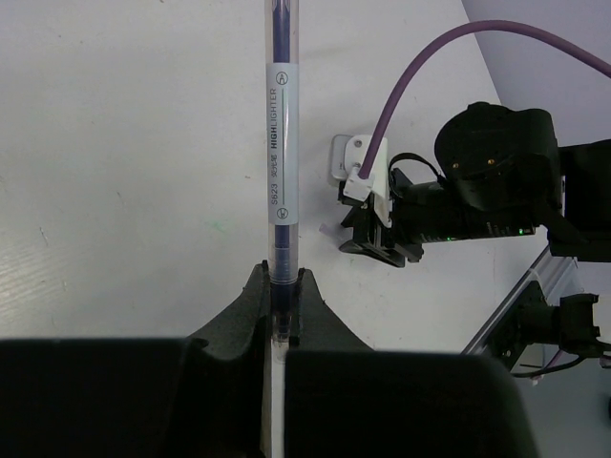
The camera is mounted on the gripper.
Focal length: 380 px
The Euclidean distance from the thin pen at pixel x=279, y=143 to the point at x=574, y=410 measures 89.3 cm.
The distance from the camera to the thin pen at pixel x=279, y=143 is 11.1 cm.
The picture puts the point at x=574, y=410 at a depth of 72.1 cm.
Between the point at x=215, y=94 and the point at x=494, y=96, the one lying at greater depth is the point at x=494, y=96.
